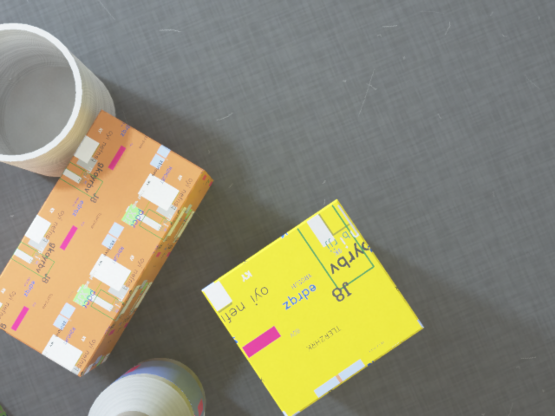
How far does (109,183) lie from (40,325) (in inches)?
3.38

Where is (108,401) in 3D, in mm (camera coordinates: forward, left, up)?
(475, 88, -101)

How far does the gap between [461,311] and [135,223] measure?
0.700 ft

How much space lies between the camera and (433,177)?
0.576m

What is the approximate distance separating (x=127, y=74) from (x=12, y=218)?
11.6 cm

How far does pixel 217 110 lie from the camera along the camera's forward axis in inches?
22.75

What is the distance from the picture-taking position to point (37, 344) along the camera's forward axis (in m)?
0.497

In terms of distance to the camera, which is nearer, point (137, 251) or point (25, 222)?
point (137, 251)

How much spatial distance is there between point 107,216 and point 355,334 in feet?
0.574

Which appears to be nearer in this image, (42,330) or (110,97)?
(42,330)

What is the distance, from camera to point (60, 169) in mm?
539

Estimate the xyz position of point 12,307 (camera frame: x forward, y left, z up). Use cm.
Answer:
(49.7, 14.4, -5.4)

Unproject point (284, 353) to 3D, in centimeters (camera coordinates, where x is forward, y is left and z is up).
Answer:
(38.9, -0.3, -6.2)

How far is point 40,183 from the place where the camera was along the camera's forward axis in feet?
1.889

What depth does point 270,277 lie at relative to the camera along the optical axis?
1.280 ft

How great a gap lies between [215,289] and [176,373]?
0.502 feet

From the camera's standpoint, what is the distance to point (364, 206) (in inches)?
22.65

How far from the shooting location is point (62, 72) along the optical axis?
1.886 feet

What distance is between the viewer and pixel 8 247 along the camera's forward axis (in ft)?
1.883

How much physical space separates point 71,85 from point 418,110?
0.219 meters
